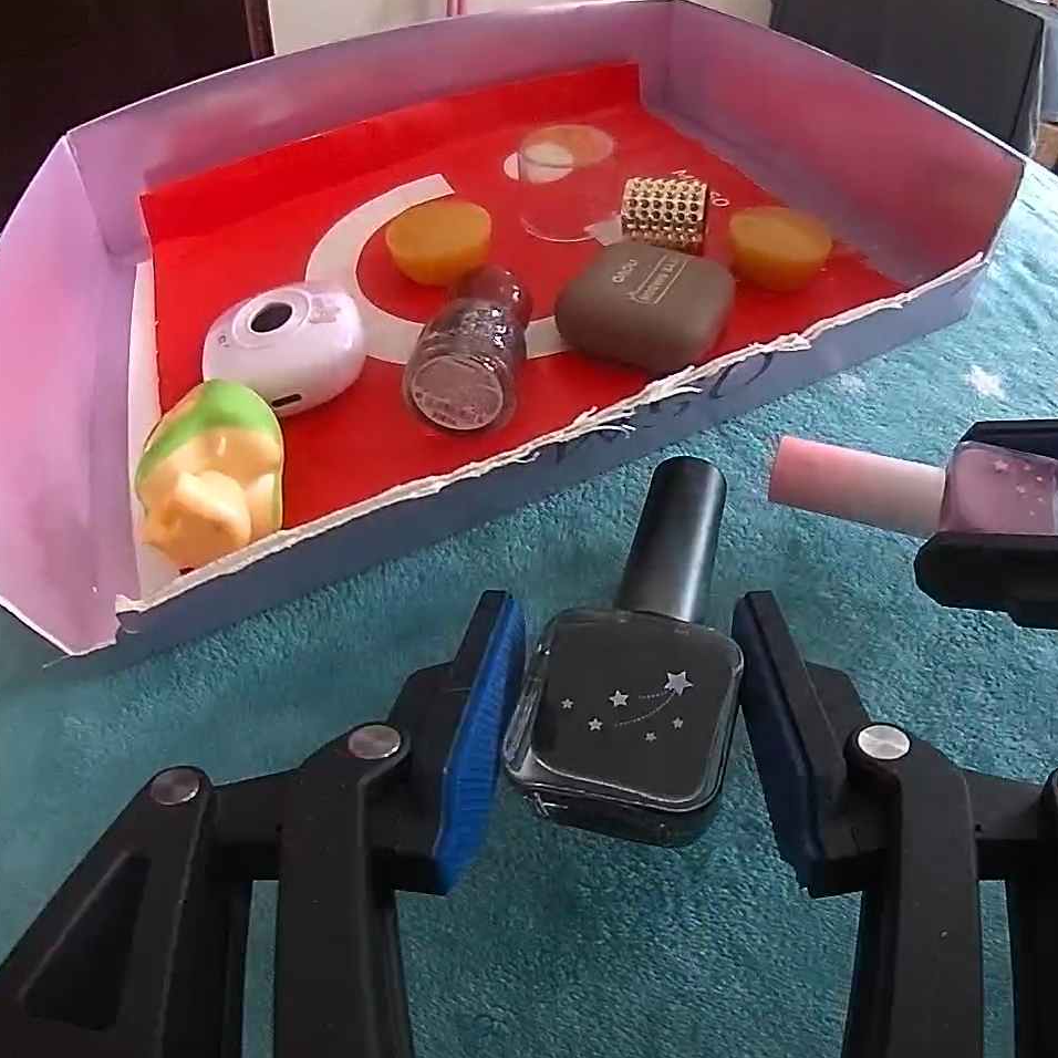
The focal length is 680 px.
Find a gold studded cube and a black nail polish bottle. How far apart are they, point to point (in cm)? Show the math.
Gold studded cube: pixel (663, 208), depth ≈ 23.1 cm
Black nail polish bottle: pixel (620, 733), depth ≈ 9.3 cm
Difference in the image plane ≈ 12.4 cm
Depth difference = 23.1 − 9.3 = 13.8 cm
Distance = √(difference in the image plane² + depth difference²) = √(12.4² + 13.8²) = 18.6 cm
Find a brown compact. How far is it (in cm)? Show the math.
Location: (651, 308)
Edge pixels: (568, 284), (722, 328)
Size in pixels = √((722 − 568)² + (328 − 284)²) = 160 px
Actual size ≈ 4.7 cm
Depth = focal length × actual size ÷ size in pixels = 680 × 4.7 ÷ 160 = 20.0 cm
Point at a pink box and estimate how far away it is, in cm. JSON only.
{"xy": [42, 413], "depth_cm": 14.1}
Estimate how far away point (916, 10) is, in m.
1.008
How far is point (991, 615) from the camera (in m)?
0.151
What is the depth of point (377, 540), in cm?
13.3
